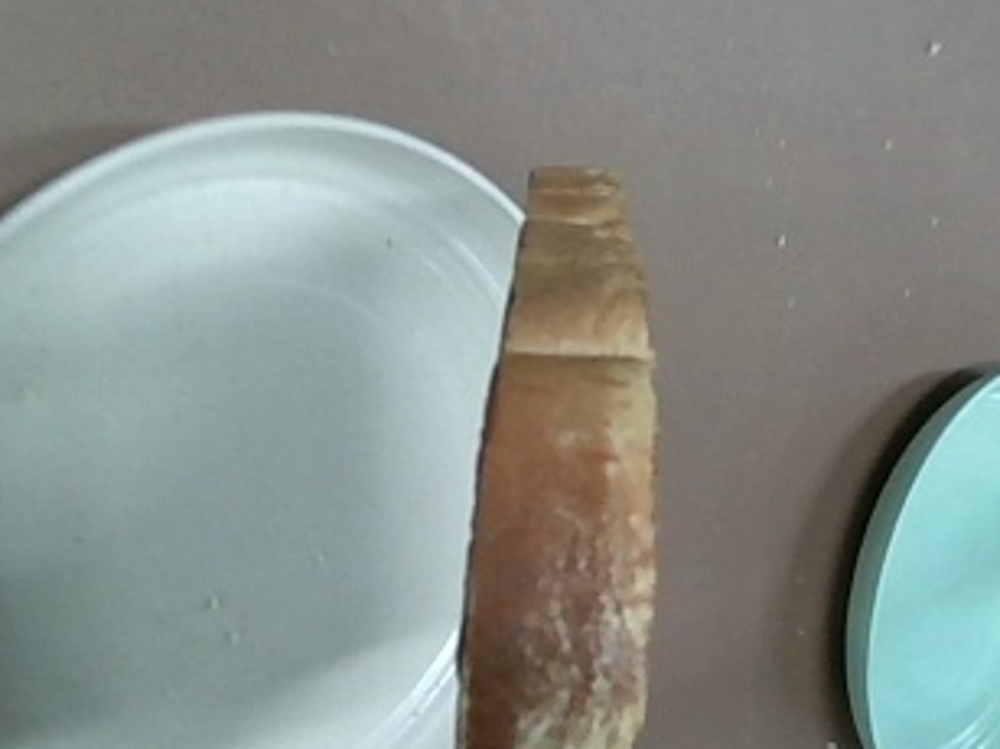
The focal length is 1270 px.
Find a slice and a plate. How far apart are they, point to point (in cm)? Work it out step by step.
Slice: at (558, 506), depth ~ 11.4 cm
Plate: at (66, 565), depth ~ 27.4 cm
Offset across the image ~ 12.3 cm
Depth offset = 27.4 - 11.4 = 16.0 cm
Total distance = sqrt(offset across the image**2 + depth offset**2) = sqrt(12.3**2 + 16.0**2) = 20.2 cm
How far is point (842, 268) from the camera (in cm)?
48.0
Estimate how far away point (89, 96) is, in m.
0.280
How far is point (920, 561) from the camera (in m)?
0.527
